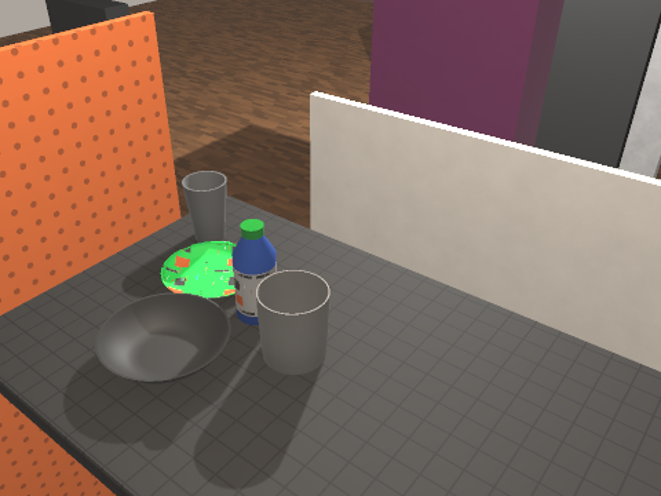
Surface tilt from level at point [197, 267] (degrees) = 0
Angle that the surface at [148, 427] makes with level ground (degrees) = 0
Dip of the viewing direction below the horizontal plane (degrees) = 33
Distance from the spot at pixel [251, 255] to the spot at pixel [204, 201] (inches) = 8
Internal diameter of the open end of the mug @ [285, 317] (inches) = 3
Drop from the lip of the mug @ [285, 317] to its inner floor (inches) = 4
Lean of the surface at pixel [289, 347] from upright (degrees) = 2
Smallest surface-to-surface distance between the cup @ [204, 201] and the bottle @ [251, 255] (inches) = 6
